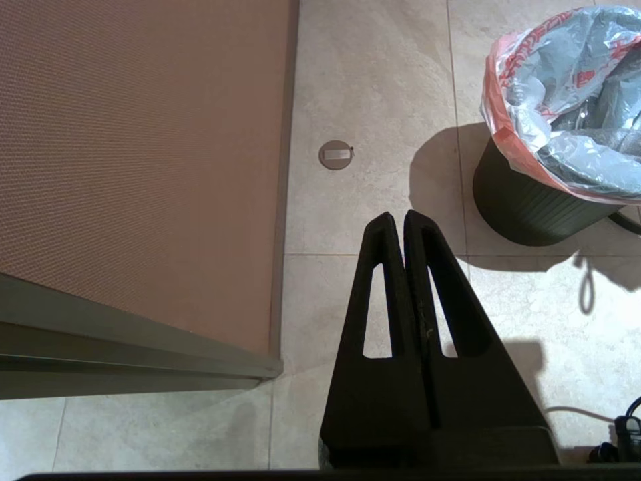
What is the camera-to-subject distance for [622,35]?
50.3 cm

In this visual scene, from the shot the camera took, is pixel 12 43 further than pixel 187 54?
No

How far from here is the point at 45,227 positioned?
209 mm

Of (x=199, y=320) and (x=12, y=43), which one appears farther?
(x=199, y=320)

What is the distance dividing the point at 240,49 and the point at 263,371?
1.238ft

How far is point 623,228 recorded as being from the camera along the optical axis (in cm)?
70.5

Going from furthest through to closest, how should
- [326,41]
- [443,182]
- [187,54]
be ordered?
1. [326,41]
2. [443,182]
3. [187,54]

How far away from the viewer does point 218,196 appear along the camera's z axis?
41.7cm

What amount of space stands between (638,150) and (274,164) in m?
0.476

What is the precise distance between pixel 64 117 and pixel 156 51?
114mm

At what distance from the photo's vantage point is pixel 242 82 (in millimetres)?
502

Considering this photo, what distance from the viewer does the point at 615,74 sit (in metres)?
0.534

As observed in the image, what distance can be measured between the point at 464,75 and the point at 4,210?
851 mm

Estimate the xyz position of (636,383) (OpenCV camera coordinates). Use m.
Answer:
(0.482, 0.218, 0.623)

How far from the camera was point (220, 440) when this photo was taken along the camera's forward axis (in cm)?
64.7

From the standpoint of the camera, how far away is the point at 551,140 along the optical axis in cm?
44.4

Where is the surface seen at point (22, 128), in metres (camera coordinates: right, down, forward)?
(-0.124, -0.047, 0.195)
